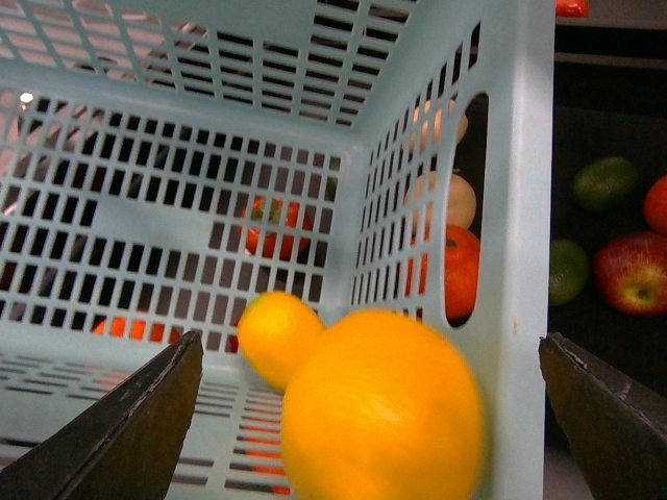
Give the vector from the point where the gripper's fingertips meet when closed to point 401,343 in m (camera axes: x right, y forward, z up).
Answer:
(0.017, 0.052, -0.010)

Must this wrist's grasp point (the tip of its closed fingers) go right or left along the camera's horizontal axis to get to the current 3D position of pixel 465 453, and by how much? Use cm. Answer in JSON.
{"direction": "right", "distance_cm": 3.3}

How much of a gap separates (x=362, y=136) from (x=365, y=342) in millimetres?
236

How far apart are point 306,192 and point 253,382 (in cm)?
15.7

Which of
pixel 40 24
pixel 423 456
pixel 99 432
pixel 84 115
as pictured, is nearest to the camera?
pixel 99 432

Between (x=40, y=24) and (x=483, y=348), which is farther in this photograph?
(x=40, y=24)

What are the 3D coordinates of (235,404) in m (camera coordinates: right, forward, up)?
(-0.061, 0.258, -0.093)

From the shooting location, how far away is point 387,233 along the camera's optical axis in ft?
0.899

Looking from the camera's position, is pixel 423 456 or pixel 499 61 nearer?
pixel 423 456

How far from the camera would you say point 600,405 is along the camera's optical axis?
0.079m

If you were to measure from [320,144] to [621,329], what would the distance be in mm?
377

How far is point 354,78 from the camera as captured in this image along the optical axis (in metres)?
0.293

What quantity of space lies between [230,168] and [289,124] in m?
0.062

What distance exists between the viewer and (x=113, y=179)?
328 millimetres

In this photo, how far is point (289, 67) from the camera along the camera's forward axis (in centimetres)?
30.8

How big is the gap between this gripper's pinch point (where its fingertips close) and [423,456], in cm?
4.8

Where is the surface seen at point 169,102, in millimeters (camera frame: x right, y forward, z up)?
(-133, 333, 123)

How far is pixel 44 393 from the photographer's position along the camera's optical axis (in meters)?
0.217

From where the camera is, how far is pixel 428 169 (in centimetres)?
23.3

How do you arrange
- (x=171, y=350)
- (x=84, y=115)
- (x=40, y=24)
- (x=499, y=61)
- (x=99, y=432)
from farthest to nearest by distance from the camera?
(x=84, y=115), (x=40, y=24), (x=499, y=61), (x=171, y=350), (x=99, y=432)

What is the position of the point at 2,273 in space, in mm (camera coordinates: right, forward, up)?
(-243, 301, -13)

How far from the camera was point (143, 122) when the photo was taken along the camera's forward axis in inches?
12.98

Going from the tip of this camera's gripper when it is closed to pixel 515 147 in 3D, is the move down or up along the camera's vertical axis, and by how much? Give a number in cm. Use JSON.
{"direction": "up", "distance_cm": 6.4}

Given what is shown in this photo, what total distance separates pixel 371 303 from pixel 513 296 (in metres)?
0.146

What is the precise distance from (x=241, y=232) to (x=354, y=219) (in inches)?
3.71

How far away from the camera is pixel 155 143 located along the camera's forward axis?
328 millimetres
